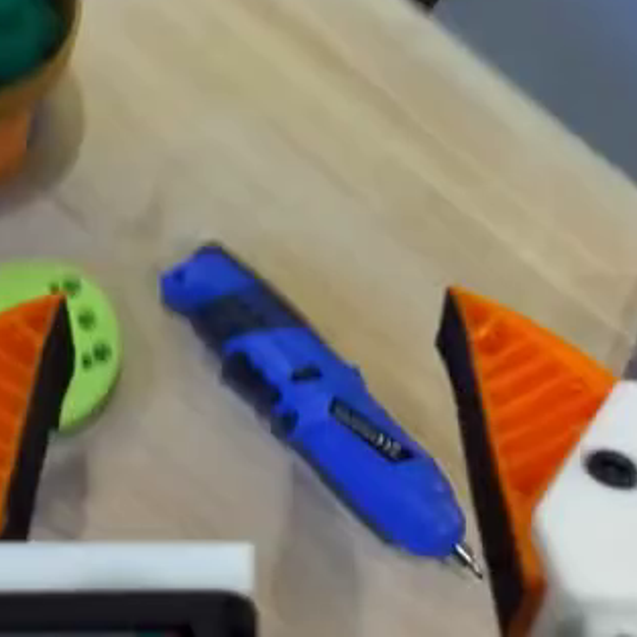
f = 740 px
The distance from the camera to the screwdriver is 15.1 inches.
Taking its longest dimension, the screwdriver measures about 8.7 inches.
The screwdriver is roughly 2.1 inches across.
